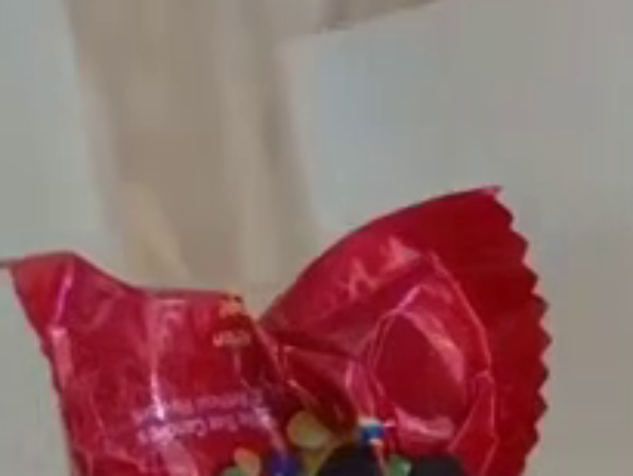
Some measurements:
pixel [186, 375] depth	10.9 cm
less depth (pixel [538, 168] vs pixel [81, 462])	pixel [81, 462]
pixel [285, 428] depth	10.9 cm
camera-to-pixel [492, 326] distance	11.6 cm
